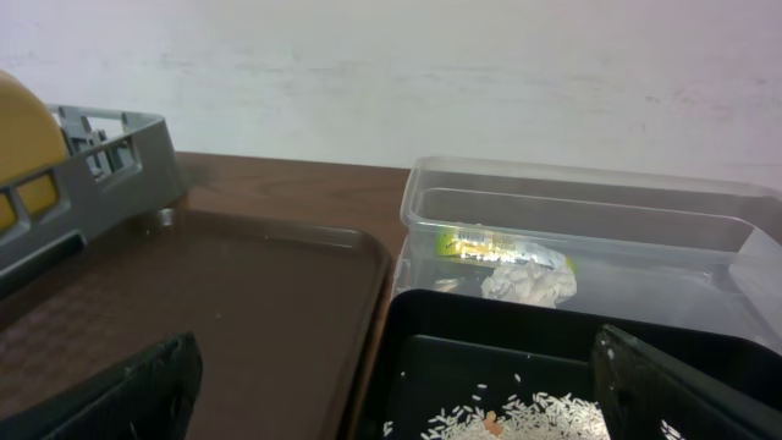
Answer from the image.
- end effector tip to the black tray @ [462, 341] distance (cm): 24.2
